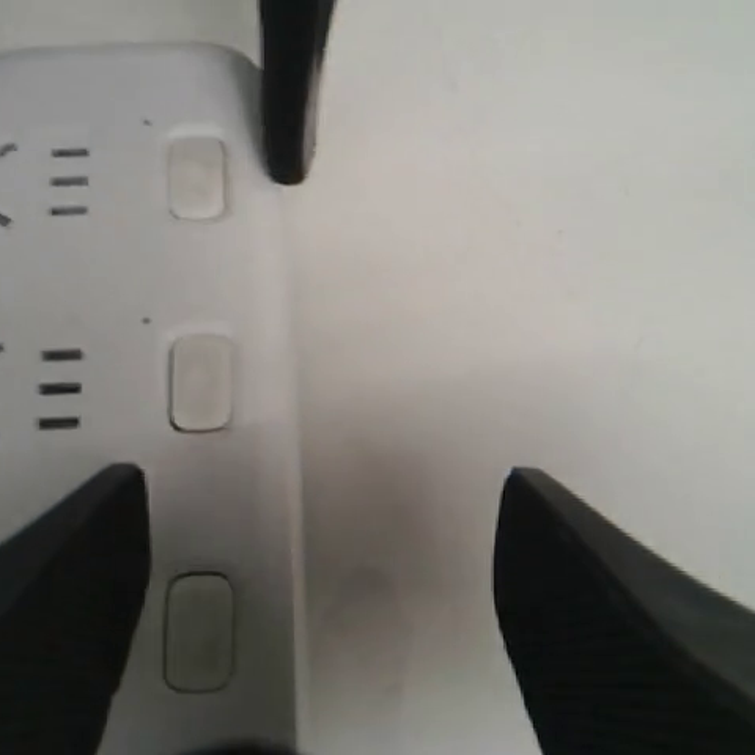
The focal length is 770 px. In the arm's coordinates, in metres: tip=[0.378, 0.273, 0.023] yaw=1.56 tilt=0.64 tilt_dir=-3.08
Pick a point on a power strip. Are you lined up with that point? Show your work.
Power strip: at (98, 318)
Where the gripper would land, going straight down: (328, 564)
Error right in the image ≈ -0.043 m
Error up in the image ≈ 0.045 m
Image right, in the arm's axes = (cos(yaw), sin(yaw)) = (cos(1.56), sin(1.56)) = (0.011, 1.000)
Image up, in the arm's axes = (-sin(yaw), cos(yaw)) = (-1.000, 0.011)
Move = error right × image right + error up × image up = -0.043 × (0.011, 1.000) + 0.045 × (-1.000, 0.011) = (-0.045, -0.043) m
Target = tip + move = (0.378, 0.273) + (-0.045, -0.043) = (0.333, 0.230) m
Distance to move = √((-0.045)² + (-0.043)²) = 0.062 m
Lined up (within 0.02 m)? 0.062 ≥ 0.02, so no
